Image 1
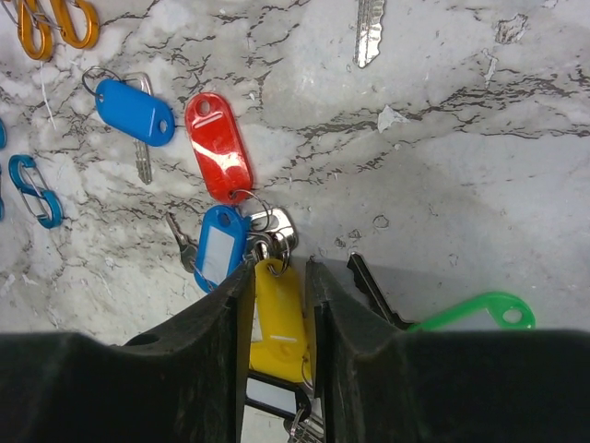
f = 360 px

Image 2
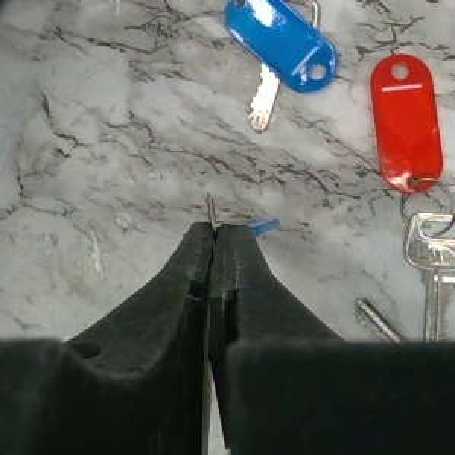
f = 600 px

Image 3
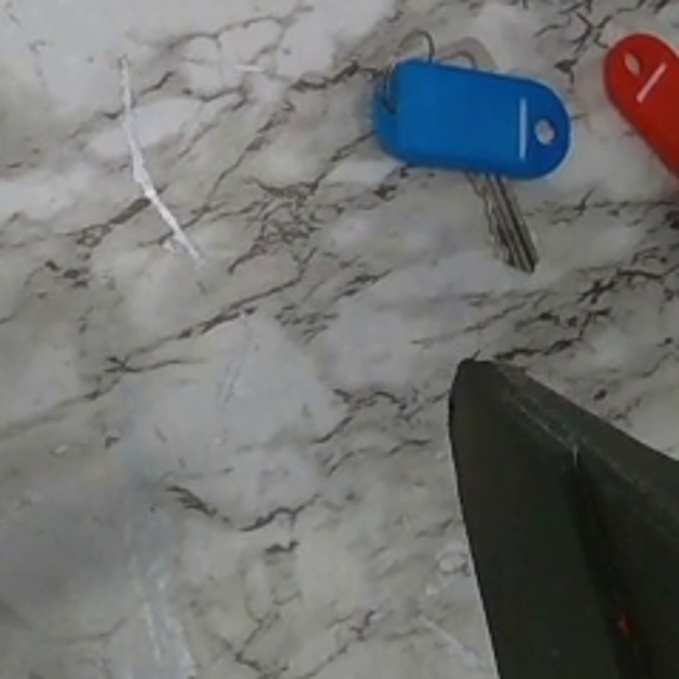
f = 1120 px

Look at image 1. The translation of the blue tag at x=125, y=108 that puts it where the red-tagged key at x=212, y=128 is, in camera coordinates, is 4.6 centimeters to the right, 1.5 centimeters down and 1.8 centimeters back.
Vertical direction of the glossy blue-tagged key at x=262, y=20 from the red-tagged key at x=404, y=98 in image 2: up
